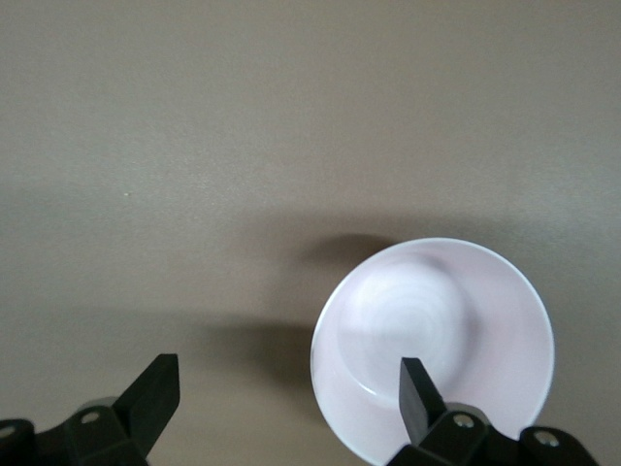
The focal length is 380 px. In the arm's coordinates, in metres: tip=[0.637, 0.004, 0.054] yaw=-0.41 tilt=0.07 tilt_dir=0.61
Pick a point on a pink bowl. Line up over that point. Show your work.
Pink bowl: at (432, 344)
Going straight down, the gripper lands at: (292, 340)
Error right in the image ≈ 0.081 m
Error up in the image ≈ -0.002 m
Image right, in the arm's axes = (cos(yaw), sin(yaw)) = (cos(-0.41), sin(-0.41)) = (0.917, -0.399)
Image up, in the arm's axes = (-sin(yaw), cos(yaw)) = (0.399, 0.917)
Move = error right · image right + error up · image up = 0.081 · (0.917, -0.399) + (-0.002) · (0.399, 0.917) = (0.073, -0.034) m
Target = tip + move = (0.637, 0.004) + (0.073, -0.034) = (0.710, -0.030) m
Distance to move = √(0.073² + (-0.034)²) = 0.081 m
Lined up before moving (within 0.02 m)? 0.081 ≥ 0.02, so no
